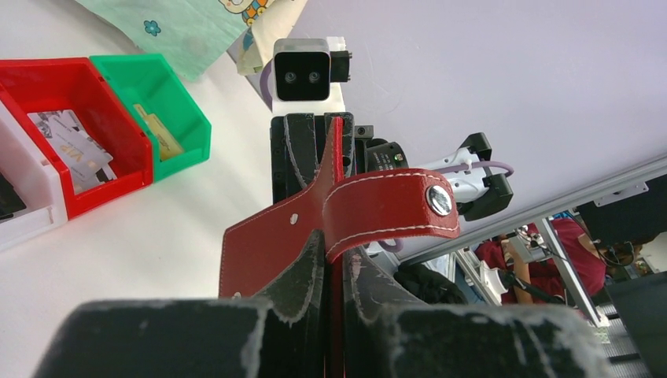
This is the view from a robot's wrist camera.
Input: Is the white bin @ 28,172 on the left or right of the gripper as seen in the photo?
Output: Left for the white bin @ 28,172.
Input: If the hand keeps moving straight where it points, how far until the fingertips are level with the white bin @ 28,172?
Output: 16.3 centimetres forward.
